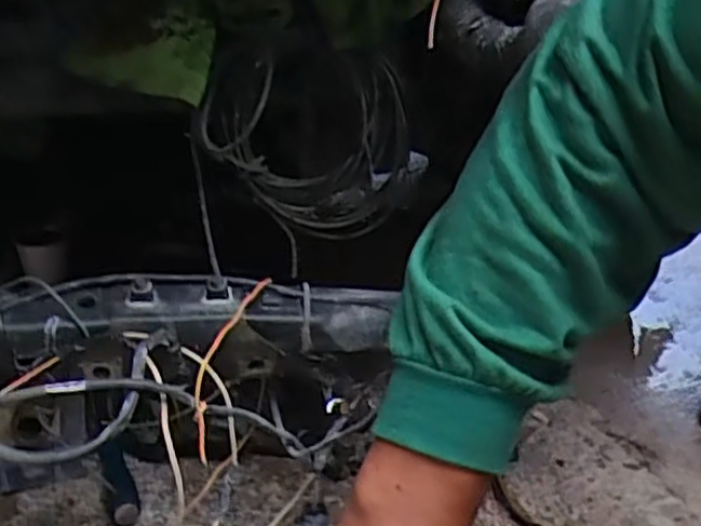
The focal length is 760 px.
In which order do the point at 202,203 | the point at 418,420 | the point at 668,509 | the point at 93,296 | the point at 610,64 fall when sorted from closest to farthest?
the point at 610,64 < the point at 418,420 < the point at 93,296 < the point at 202,203 < the point at 668,509

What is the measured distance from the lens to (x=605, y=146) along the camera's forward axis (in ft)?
1.059

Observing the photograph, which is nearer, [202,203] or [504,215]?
[504,215]

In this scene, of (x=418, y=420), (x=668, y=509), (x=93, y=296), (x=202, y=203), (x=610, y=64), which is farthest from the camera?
(x=668, y=509)

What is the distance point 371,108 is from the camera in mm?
548

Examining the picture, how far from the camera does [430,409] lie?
34.7 centimetres

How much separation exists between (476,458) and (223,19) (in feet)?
1.127

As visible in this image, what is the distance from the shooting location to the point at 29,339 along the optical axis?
41.0 centimetres

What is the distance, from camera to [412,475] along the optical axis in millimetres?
352

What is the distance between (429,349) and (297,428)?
556 millimetres

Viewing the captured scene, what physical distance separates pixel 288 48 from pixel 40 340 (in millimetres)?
262

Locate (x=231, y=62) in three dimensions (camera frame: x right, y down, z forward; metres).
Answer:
(-0.084, -0.142, 0.540)

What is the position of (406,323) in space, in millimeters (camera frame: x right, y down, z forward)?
(27, 29, 363)

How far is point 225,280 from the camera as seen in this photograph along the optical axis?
1.445 ft

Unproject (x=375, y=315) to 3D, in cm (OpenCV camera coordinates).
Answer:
(1.5, 3.1, 44.8)

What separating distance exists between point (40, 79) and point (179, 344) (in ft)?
0.781

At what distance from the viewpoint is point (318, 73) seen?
1.894 feet

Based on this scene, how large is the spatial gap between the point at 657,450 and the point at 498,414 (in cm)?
67.5

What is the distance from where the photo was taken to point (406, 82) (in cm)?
58.4

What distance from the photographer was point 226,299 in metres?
0.438

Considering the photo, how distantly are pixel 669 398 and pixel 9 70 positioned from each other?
899 mm

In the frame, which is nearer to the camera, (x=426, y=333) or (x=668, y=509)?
(x=426, y=333)

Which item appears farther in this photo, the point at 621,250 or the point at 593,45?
the point at 621,250
